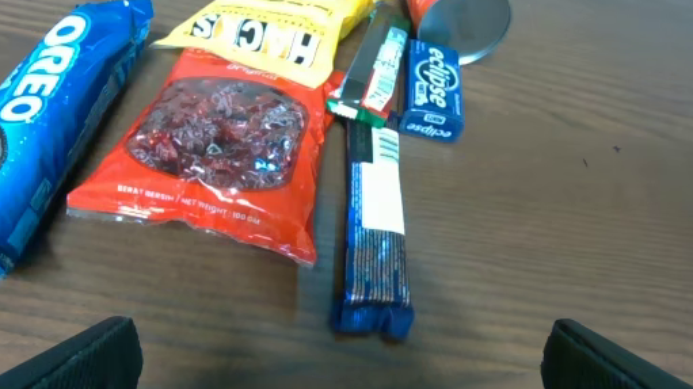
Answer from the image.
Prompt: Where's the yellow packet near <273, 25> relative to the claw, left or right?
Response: Left, no doubt.

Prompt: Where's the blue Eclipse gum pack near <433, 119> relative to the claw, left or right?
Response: Right, no doubt.

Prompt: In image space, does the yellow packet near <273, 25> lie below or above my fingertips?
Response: In the 2D image, the yellow packet near <273, 25> is above the fingertips.

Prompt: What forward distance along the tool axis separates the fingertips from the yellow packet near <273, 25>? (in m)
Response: Something like 0.222 m.

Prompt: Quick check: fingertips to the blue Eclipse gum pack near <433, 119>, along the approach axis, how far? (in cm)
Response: Around 19.7 cm forward.

